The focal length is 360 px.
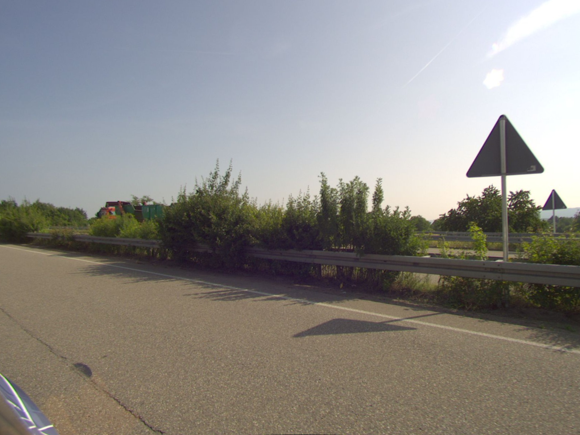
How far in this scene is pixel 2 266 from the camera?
1294cm

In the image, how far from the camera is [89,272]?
36.3 feet

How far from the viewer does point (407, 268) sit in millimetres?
6836

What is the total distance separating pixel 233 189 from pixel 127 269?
164 inches

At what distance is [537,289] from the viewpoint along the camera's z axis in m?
5.88

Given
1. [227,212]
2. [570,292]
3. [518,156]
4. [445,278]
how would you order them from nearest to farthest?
1. [570,292]
2. [518,156]
3. [445,278]
4. [227,212]

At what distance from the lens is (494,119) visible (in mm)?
6061

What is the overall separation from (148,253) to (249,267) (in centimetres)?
545

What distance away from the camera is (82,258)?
1566 cm

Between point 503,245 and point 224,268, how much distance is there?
7.66 meters

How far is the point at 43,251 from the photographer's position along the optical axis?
65.6ft

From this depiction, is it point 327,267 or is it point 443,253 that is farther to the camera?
point 327,267

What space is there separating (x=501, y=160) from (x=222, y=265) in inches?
314

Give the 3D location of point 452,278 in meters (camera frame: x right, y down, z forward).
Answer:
(2.96, 1.08, 6.47)

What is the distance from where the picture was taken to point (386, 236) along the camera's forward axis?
705 cm

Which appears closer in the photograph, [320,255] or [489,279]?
[489,279]

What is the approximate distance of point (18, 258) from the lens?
16.5 metres

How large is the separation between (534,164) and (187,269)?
9.87 meters

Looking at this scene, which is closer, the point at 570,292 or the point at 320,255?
the point at 570,292

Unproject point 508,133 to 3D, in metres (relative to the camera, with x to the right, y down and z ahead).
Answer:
(3.75, -1.40, 6.06)

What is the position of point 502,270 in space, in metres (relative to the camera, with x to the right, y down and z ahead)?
(3.47, 0.84, 5.79)

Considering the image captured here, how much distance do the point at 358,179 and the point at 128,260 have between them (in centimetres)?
1057

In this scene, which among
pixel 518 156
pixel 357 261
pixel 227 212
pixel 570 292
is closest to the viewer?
pixel 570 292
